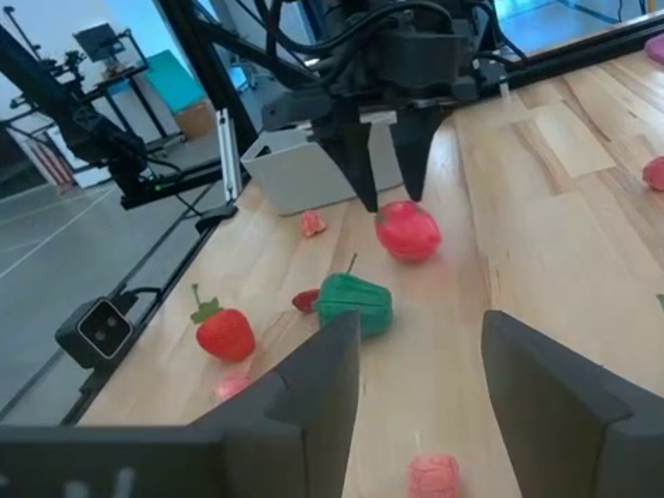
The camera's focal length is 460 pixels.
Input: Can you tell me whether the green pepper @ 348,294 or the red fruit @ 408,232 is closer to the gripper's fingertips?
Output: The green pepper.
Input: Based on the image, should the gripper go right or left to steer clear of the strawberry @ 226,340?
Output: Right.
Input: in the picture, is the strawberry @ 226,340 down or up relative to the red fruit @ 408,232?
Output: Down.
